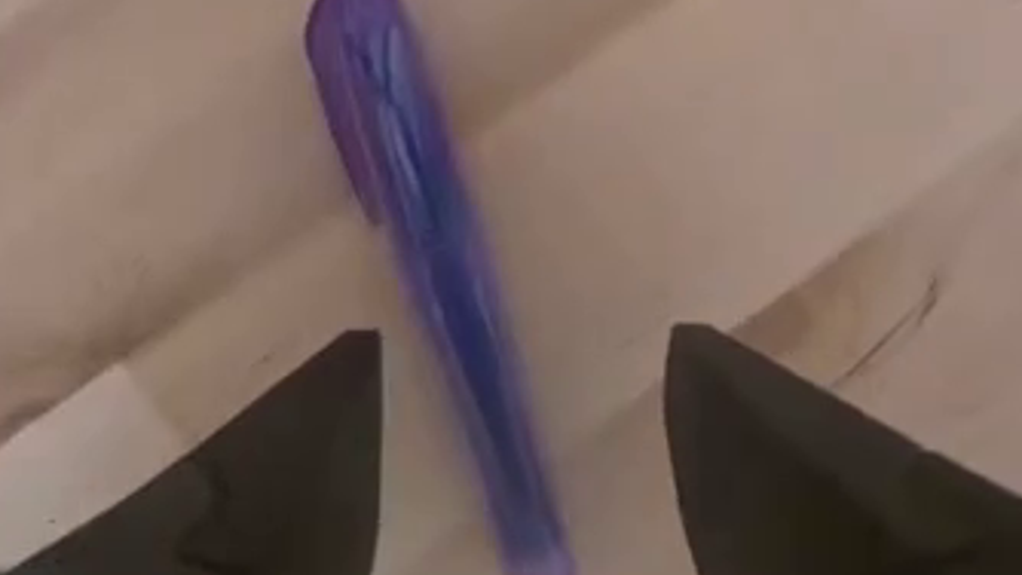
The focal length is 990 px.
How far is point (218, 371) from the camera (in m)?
0.140
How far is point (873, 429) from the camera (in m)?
0.079
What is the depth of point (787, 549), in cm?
7.8
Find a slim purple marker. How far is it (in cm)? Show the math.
Position in the image: (445, 267)
Edge pixels: (408, 296), (495, 268)
Apparent size = sqrt((495 - 408)^2 + (296 - 268)^2) = 91 px
Physical size: about 1.3 cm
Depth = focal length * physical size / apparent size = 990 * 1.3 / 91 = 14.1 cm
